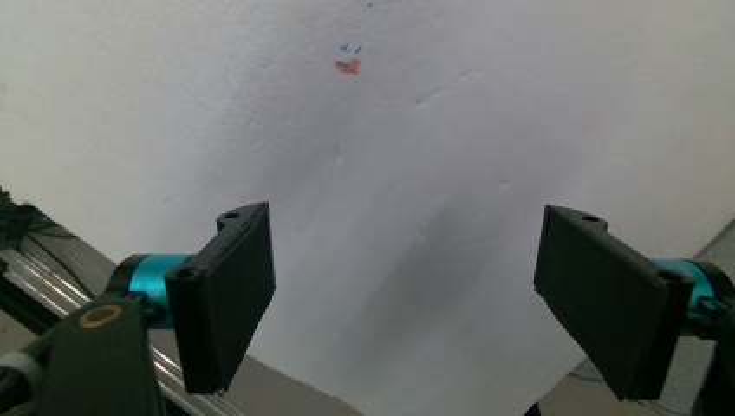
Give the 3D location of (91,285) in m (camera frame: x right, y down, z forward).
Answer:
(-0.619, 0.172, 0.834)

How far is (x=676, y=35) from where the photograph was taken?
4.63 inches

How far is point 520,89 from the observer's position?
0.127 metres

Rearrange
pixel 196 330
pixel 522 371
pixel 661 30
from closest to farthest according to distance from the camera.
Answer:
pixel 196 330 < pixel 661 30 < pixel 522 371

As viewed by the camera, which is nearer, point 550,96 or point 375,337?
point 550,96

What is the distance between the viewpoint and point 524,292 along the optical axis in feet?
0.472

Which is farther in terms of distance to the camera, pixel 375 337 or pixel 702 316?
pixel 375 337

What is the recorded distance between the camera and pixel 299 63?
0.136 metres

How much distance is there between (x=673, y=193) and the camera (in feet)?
0.421

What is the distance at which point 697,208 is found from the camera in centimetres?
12.8

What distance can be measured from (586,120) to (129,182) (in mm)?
178

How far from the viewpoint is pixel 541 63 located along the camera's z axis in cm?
12.5

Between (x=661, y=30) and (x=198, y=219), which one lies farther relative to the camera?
(x=198, y=219)

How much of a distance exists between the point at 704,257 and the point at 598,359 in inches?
3.52

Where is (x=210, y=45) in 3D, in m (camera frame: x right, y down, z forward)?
(-0.059, -0.061, 0.139)

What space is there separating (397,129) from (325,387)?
4.56 inches

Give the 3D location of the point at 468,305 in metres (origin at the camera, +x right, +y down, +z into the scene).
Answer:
(0.040, 0.038, 0.148)

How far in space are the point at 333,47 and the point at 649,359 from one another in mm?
124

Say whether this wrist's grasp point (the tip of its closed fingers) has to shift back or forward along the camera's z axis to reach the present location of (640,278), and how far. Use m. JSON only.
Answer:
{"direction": "back", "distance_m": 0.045}

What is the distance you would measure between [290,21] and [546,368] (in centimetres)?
16.5

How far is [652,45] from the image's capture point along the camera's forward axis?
119 millimetres

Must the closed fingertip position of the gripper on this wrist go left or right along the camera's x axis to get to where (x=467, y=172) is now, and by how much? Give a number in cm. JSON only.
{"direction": "right", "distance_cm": 2.6}

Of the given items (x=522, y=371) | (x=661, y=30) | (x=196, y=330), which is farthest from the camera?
(x=522, y=371)

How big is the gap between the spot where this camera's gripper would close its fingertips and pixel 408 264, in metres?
0.038

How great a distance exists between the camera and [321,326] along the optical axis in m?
0.159

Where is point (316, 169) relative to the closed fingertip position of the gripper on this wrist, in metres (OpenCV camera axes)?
(-0.029, -0.022, 0.031)

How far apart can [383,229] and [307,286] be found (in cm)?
4.1
